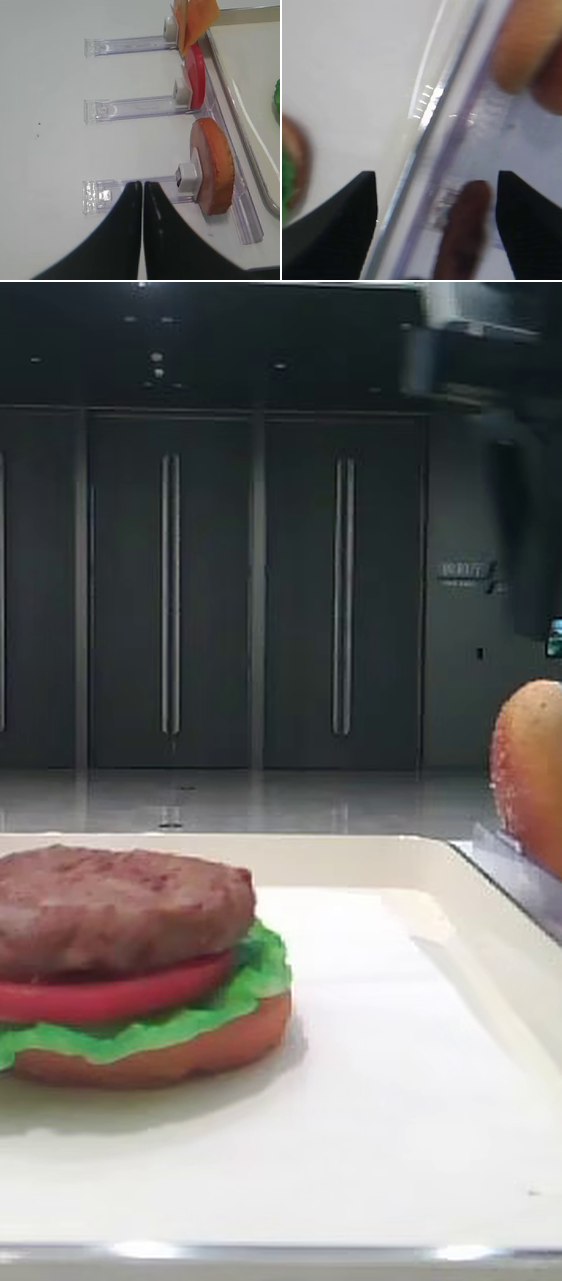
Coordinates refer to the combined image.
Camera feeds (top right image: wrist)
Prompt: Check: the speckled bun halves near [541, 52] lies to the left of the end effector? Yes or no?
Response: No.

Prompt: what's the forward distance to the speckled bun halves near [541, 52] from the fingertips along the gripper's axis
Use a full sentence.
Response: In the pointing direction, the distance still to close between the jaws and the speckled bun halves near [541, 52] is 1.4cm.

